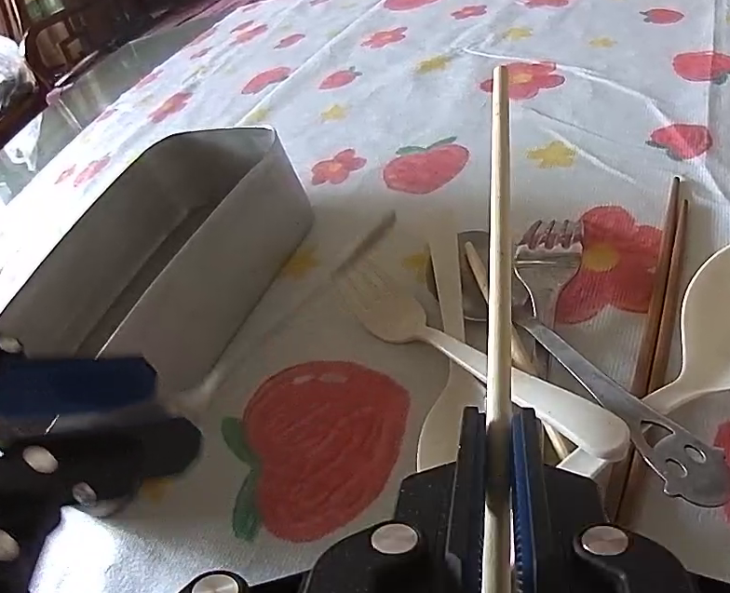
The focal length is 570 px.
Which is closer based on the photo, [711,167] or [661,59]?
[711,167]

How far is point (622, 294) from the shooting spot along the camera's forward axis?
208 millimetres

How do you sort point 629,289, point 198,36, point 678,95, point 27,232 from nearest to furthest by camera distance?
1. point 629,289
2. point 678,95
3. point 27,232
4. point 198,36

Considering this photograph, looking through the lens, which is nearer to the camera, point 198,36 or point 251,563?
point 251,563

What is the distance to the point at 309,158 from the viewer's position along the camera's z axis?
36.7cm

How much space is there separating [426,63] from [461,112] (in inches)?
3.73

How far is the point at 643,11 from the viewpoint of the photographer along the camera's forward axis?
380mm

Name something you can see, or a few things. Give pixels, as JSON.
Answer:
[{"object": "pale chopstick", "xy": [497, 254]}]

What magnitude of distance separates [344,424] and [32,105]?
196.4 cm

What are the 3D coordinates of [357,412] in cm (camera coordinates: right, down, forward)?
(-0.4, 4.4, 21.7)

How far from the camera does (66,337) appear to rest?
0.31 m

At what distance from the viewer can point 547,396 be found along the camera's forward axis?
16.6 cm

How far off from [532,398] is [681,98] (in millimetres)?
230

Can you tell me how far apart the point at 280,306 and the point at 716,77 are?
0.29m

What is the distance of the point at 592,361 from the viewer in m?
0.19

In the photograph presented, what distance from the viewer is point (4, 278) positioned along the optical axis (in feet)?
1.45

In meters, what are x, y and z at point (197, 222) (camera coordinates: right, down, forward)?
(-0.110, -0.046, 0.359)

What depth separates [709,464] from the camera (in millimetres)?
126
